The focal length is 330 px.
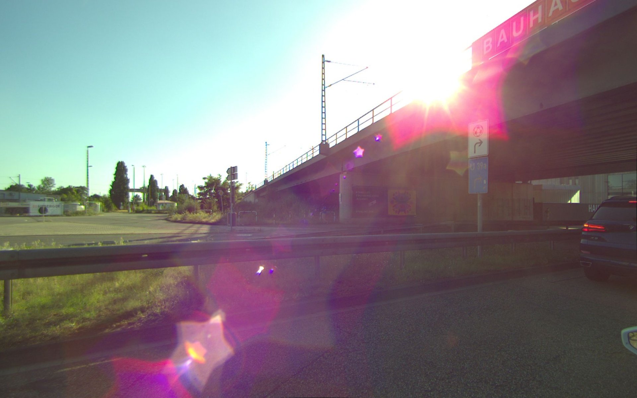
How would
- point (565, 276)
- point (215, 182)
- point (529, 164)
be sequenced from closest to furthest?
point (565, 276)
point (529, 164)
point (215, 182)

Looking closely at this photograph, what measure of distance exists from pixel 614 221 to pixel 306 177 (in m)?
41.6

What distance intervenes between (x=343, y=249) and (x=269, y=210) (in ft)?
93.9

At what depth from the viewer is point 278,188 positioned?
7195 centimetres

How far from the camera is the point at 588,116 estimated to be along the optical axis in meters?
13.4

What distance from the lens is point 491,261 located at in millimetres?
7392

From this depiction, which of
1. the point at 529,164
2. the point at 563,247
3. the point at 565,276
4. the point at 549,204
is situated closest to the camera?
the point at 565,276

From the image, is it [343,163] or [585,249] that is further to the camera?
[343,163]

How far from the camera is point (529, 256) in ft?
27.1

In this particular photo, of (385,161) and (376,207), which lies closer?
(385,161)

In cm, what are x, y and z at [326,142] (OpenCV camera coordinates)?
(50, -525, 3003)

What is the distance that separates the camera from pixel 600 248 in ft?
20.0

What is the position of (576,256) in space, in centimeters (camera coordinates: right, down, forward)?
(507, 104, 648)

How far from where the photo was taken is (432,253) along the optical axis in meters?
8.54

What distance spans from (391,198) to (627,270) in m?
26.9

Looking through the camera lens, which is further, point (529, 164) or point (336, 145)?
point (529, 164)

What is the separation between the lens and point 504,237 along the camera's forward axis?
7.92 meters

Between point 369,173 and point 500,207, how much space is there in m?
19.1

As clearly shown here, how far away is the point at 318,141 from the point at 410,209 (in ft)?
38.6

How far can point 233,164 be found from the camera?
18345 millimetres

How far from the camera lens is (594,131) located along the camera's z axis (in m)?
15.9

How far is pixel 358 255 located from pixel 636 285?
17.4 ft

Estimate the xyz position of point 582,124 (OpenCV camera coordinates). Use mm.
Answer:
(11659, -3304, 14558)
